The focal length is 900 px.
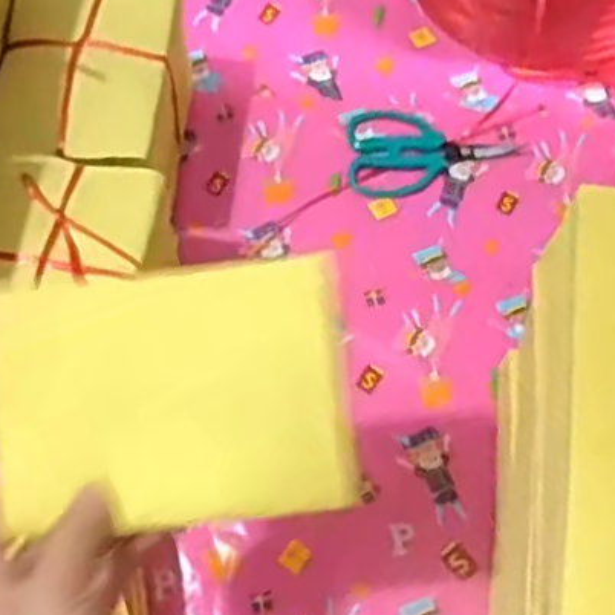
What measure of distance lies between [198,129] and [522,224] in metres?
0.29

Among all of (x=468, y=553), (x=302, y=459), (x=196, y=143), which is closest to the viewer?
(x=302, y=459)

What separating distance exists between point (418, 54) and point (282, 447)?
0.54 meters

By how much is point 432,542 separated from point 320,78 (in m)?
0.42

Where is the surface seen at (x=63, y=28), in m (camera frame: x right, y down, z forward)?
(-0.177, -0.202, 0.682)

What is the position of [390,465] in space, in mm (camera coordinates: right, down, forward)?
(64, 121, 677)

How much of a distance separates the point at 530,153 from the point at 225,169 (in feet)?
0.88

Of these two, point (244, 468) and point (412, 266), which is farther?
point (412, 266)

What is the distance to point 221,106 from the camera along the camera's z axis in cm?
81.3

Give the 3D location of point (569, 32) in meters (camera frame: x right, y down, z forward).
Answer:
(0.230, -0.239, 0.793)

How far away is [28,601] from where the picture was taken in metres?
0.37

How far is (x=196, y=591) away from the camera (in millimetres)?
642

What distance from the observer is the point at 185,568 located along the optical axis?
0.65m

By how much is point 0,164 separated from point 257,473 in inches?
13.79

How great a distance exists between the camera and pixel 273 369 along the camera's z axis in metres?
0.41

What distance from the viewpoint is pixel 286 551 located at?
654 millimetres

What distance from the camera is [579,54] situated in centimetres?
80.9

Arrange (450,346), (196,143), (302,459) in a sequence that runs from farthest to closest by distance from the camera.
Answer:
(196,143) > (450,346) > (302,459)

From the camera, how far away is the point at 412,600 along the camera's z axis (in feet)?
2.09

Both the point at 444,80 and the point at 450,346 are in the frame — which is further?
the point at 444,80

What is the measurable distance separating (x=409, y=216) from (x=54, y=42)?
30.6 centimetres

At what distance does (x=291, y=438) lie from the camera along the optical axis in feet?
1.33

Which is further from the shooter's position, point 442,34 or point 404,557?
point 442,34
